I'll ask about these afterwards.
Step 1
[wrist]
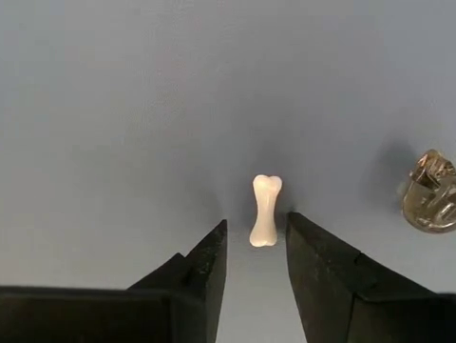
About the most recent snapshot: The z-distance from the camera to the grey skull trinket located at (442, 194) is 91 mm.
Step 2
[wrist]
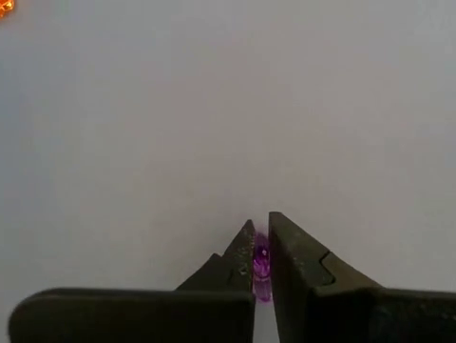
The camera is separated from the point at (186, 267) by 104 mm.
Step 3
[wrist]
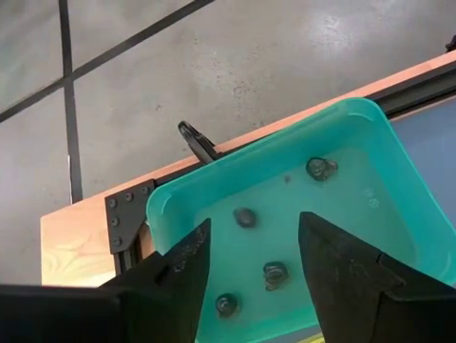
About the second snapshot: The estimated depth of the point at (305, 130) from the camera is 128 mm.
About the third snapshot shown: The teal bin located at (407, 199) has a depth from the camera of 210 mm.
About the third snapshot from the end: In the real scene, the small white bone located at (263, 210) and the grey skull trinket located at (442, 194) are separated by 53 mm, point to point.
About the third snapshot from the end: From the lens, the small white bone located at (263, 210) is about 104 mm away.
